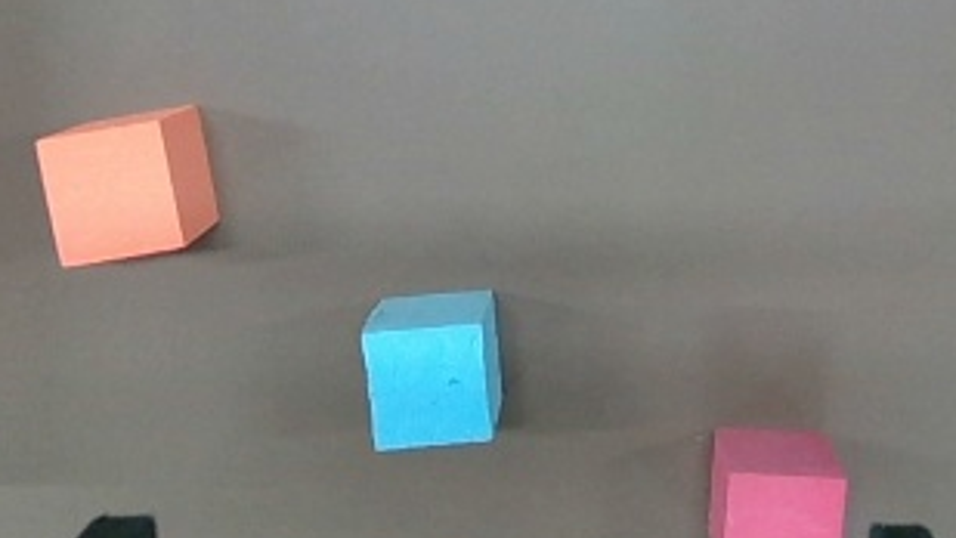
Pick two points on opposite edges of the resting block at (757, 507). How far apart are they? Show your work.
Real size: about 6.6 cm
Edge pixels: (710, 505), (842, 512)
Apparent size = sqrt((842 - 710)^2 + (512 - 505)^2) = 132 px
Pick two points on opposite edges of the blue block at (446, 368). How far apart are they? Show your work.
Real size: about 6.3 cm
Edge pixels: (365, 376), (498, 364)
Apparent size = sqrt((498 - 365)^2 + (376 - 364)^2) = 134 px
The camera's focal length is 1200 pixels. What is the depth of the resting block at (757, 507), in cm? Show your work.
Distance = focal length * real size / apparent size = 1200 * 6.6 / 132 = 60.0 cm
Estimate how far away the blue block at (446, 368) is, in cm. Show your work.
Distance = focal length * real size / apparent size = 1200 * 6.3 / 134 = 56.4 cm
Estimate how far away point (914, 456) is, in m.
0.647
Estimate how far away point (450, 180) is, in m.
0.625
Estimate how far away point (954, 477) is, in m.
0.649
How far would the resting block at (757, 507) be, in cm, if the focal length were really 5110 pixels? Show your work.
Distance = focal length * real size / apparent size = 5110 * 6.6 / 132 = 255.5 cm
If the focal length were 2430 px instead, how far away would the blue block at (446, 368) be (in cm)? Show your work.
Distance = focal length * real size / apparent size = 2430 * 6.3 / 134 = 114.2 cm
